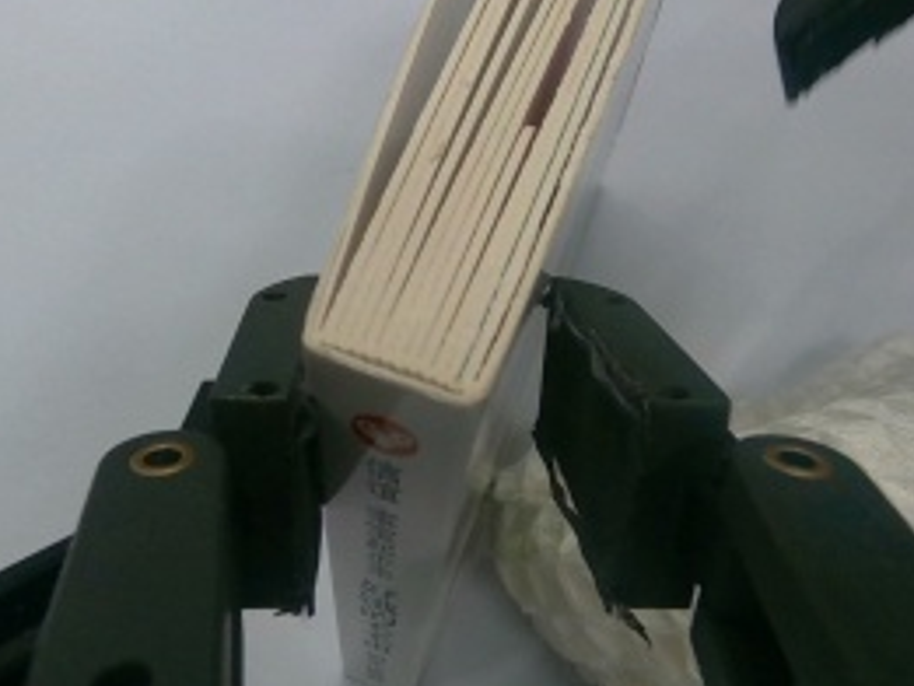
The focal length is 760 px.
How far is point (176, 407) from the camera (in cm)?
20.6
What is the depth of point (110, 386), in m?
0.210
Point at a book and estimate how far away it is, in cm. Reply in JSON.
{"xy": [509, 99], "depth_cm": 8.7}
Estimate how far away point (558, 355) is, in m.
0.097
